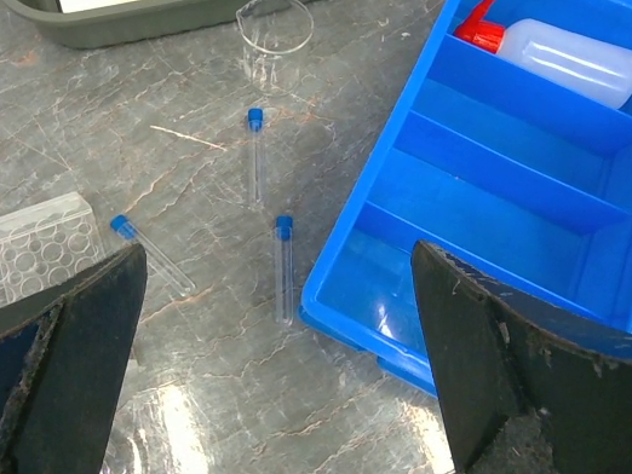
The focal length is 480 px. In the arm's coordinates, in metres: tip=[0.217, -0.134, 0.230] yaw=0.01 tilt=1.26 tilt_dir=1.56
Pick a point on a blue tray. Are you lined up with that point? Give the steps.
Blue tray: at (497, 165)
Going straight down, the gripper lands at: (266, 332)
Gap right in the picture ≈ 0.173 m
Gap up in the picture ≈ 0.117 m
Picture right, in the arm's axes = (cos(yaw), sin(yaw)) = (cos(0.01), sin(0.01)) = (1.000, 0.010)
Picture up, in the arm's axes = (-sin(yaw), cos(yaw)) = (-0.010, 1.000)
Move = gap right × picture right + gap up × picture up = 0.173 × (1.000, 0.010) + 0.117 × (-0.010, 1.000) = (0.172, 0.119) m
Target = tip + move = (0.217, -0.134) + (0.172, 0.119) = (0.389, -0.015) m
Distance to move = √(0.172² + 0.119²) = 0.209 m
Lined up (within 0.02 m)? 0.209 ≥ 0.02, so no
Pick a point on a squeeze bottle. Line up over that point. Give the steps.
Squeeze bottle: at (601, 70)
Going straight down, the gripper lands at: (266, 332)
Gap right in the picture ≈ 0.273 m
Gap up in the picture ≈ 0.202 m
Picture right, in the arm's axes = (cos(yaw), sin(yaw)) = (cos(0.01), sin(0.01)) = (1.000, 0.010)
Picture up, in the arm's axes = (-sin(yaw), cos(yaw)) = (-0.010, 1.000)
Move = gap right × picture right + gap up × picture up = 0.273 × (1.000, 0.010) + 0.202 × (-0.010, 1.000) = (0.271, 0.205) m
Target = tip + move = (0.217, -0.134) + (0.271, 0.205) = (0.488, 0.071) m
Distance to move = √(0.271² + 0.205²) = 0.340 m
Lined up before moving (within 0.02 m)? 0.340 ≥ 0.02, so no
